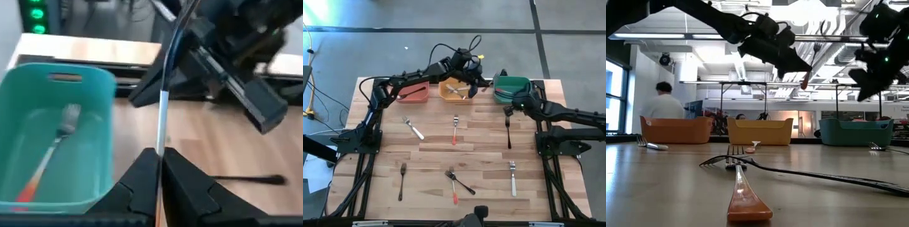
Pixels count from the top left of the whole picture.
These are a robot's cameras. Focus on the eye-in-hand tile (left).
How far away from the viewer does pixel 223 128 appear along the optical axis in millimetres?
445

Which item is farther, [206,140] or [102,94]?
[206,140]

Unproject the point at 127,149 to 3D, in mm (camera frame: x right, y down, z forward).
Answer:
(-34, 51, 385)

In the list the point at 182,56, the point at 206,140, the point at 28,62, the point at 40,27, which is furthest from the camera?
the point at 40,27

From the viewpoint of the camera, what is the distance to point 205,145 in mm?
412

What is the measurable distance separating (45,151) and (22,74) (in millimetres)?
109

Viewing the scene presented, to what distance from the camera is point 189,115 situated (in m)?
0.453

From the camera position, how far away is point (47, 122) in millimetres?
390

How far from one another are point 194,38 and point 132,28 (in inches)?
76.43

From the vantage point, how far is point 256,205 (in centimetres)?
35.5

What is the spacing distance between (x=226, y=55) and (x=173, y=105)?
0.748 feet

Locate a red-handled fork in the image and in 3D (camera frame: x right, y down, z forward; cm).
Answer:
[45, 160], at (-13.9, 6.2, 34.4)

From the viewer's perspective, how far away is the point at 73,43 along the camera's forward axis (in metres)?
0.546

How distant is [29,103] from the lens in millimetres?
387

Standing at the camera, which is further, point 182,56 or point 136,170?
point 182,56

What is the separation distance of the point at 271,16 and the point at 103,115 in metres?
0.262

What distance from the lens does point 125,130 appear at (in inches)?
16.12

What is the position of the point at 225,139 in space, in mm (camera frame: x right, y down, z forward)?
(116, 42, 428)
